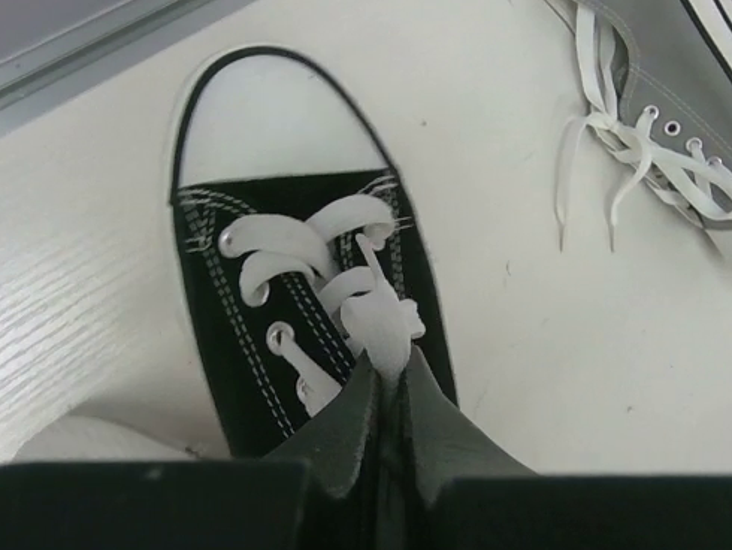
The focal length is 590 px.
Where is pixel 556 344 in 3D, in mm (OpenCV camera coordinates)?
(117, 43, 354)

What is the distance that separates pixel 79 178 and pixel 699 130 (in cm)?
34.2

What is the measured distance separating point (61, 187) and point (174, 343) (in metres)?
0.084

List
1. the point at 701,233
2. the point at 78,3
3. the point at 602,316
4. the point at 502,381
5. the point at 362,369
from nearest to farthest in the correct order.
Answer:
the point at 362,369 < the point at 78,3 < the point at 502,381 < the point at 602,316 < the point at 701,233

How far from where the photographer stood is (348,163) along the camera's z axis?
12.26 inches

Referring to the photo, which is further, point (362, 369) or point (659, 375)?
point (659, 375)

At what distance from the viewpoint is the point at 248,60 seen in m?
0.296

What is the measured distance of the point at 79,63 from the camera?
280 mm

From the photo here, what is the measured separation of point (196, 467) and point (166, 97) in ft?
0.906

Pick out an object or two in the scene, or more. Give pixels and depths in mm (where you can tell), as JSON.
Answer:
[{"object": "black shoe", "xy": [296, 277]}, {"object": "grey shoe", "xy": [702, 96], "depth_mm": 334}]

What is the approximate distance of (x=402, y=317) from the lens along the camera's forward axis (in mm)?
147

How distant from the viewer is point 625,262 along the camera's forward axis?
37.5 centimetres

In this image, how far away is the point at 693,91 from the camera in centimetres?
33.6

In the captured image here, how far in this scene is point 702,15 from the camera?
0.310 metres

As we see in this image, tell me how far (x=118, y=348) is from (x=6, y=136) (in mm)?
102

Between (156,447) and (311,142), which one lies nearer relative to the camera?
(156,447)

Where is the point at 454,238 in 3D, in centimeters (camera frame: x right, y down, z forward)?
(5.1, -2.1, 33.2)

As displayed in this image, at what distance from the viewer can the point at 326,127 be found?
30.8 centimetres
